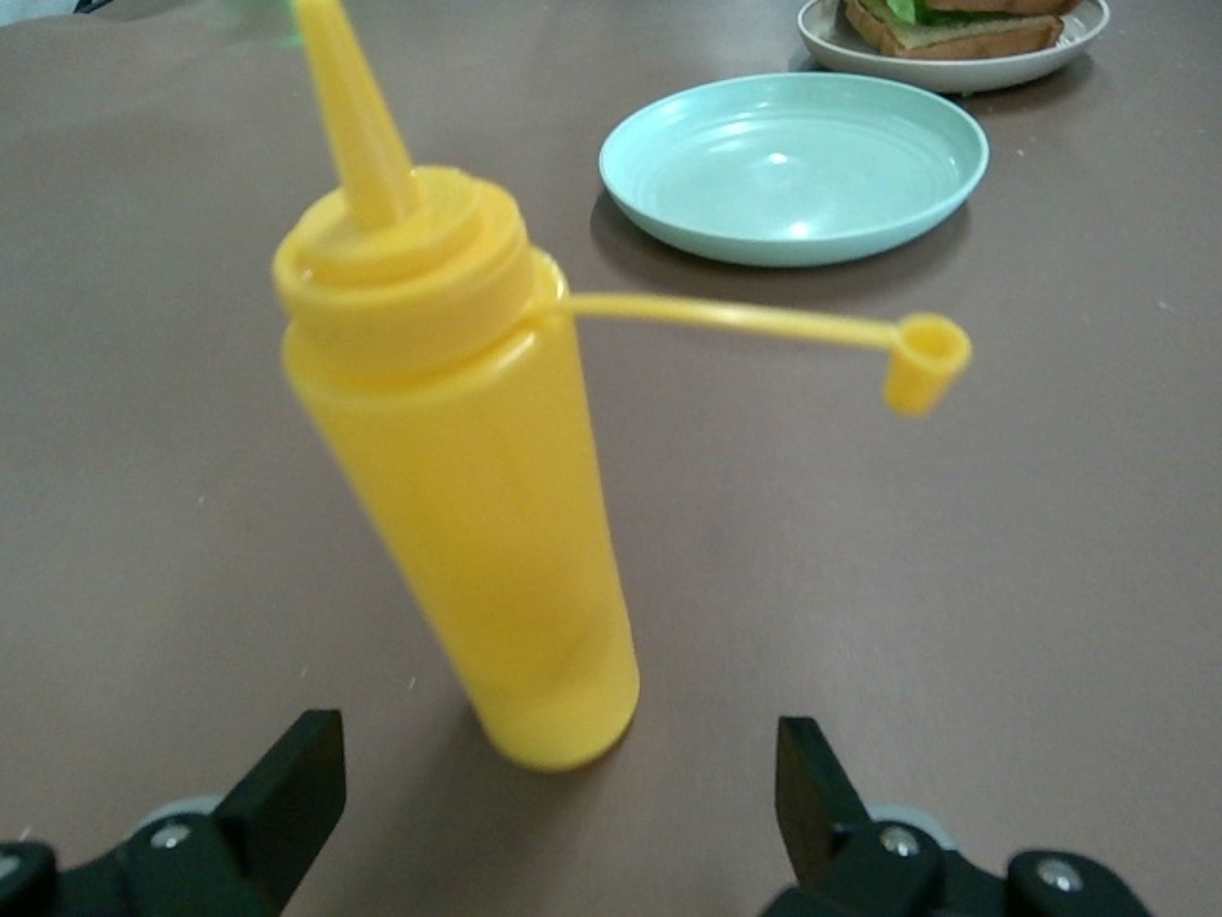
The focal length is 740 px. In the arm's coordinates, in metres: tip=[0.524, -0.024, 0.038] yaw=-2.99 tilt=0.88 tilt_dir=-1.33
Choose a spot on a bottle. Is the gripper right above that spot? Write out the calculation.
Bottle: pixel (463, 480)
Spot straight below the gripper: (579, 762)
Error right in the image ≈ -0.003 m
Error up in the image ≈ 0.005 m
Image right, in the arm's axes = (cos(yaw), sin(yaw)) = (cos(-2.99), sin(-2.99)) = (-0.989, -0.151)
Image up, in the arm's axes = (-sin(yaw), cos(yaw)) = (0.151, -0.989)
Move = error right × image right + error up × image up = -0.003 × (-0.989, -0.151) + 0.005 × (0.151, -0.989) = (0.004, -0.004) m
Goal = tip + move = (0.524, -0.024) + (0.004, -0.004) = (0.528, -0.028) m
Distance to move = √(0.004² + (-0.004)²) = 0.006 m
Lined up (within 0.02 m)? 0.006 < 0.02, so yes
